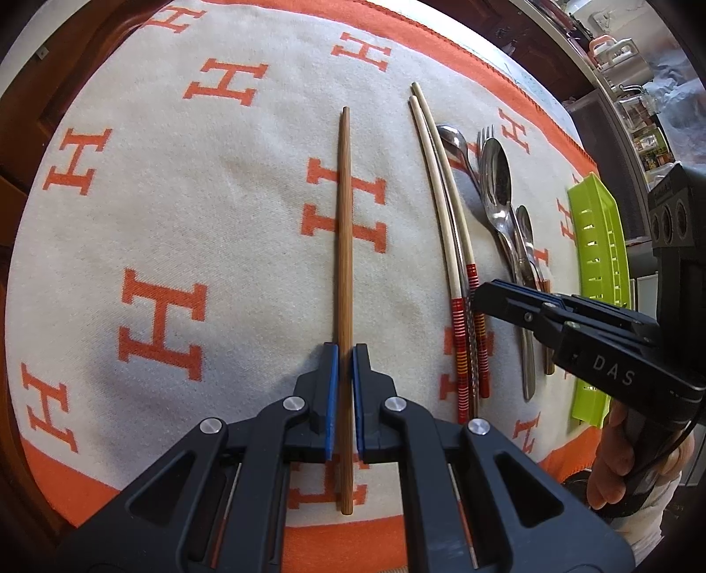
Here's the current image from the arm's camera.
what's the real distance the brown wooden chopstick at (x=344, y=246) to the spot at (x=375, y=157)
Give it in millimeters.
59 mm
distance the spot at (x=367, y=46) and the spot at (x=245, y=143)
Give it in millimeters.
143 mm
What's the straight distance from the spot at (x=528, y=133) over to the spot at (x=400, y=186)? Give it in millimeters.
213 mm
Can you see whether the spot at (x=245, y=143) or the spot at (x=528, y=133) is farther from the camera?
The spot at (x=528, y=133)
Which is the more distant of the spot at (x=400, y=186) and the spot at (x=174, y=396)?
The spot at (x=400, y=186)
